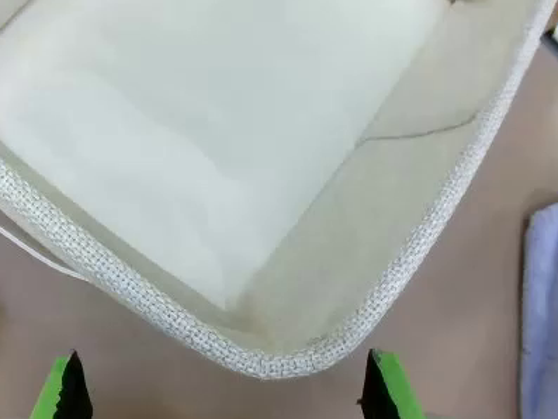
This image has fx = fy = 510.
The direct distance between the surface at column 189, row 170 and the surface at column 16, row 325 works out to 11.8 cm.
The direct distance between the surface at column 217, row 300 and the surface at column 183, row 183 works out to 6.2 cm.
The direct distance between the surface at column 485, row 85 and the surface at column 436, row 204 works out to 6.4 cm.
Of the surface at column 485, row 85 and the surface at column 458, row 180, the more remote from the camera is the surface at column 485, row 85.
